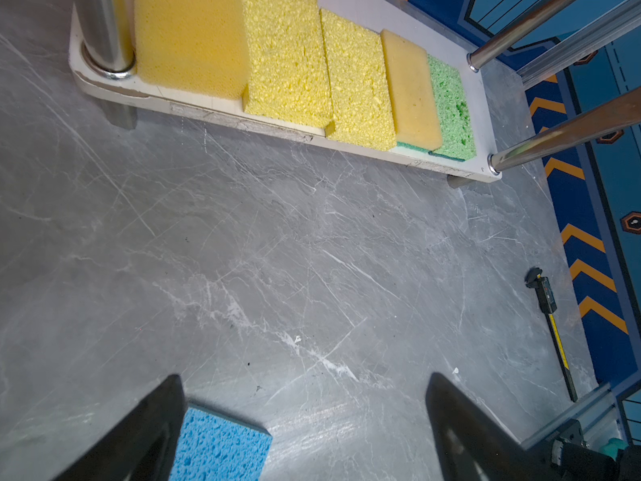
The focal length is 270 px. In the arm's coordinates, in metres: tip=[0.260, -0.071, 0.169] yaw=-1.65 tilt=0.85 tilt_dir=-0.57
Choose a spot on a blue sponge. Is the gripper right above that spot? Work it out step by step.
Blue sponge: at (223, 448)
Spot straight below the gripper: (214, 345)
Offset right in the picture ~ 0.011 m
Offset up in the picture ~ -0.069 m
Picture right, in the arm's axes = (cos(yaw), sin(yaw)) = (cos(-1.65), sin(-1.65)) = (-0.079, -0.997)
Picture up, in the arm's axes = (-sin(yaw), cos(yaw)) = (0.997, -0.079)
Move = offset right * picture right + offset up * picture up = 0.011 * (-0.079, -0.997) + (-0.069) * (0.997, -0.079) = (-0.070, -0.006) m
Goal = tip + move = (0.260, -0.071) + (-0.070, -0.006) = (0.190, -0.077) m
Distance to move = sqrt((-0.070)**2 + (-0.006)**2) = 0.070 m
Lined up (within 0.02 m)? 0.070 >= 0.02, so no
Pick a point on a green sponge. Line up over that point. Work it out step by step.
Green sponge: at (457, 147)
Spot straight below the gripper: (214, 345)
Offset right in the picture ~ 0.244 m
Offset up in the picture ~ 0.199 m
Picture right, in the arm's axes = (cos(yaw), sin(yaw)) = (cos(-1.65), sin(-1.65)) = (-0.079, -0.997)
Picture up, in the arm's axes = (-sin(yaw), cos(yaw)) = (0.997, -0.079)
Move = offset right * picture right + offset up * picture up = 0.244 * (-0.079, -0.997) + 0.199 * (0.997, -0.079) = (0.179, -0.259) m
Goal = tip + move = (0.260, -0.071) + (0.179, -0.259) = (0.439, -0.330) m
Distance to move = sqrt(0.179**2 + (-0.259)**2) = 0.315 m
Lined up before the move (within 0.02 m)? 0.315 >= 0.02, so no
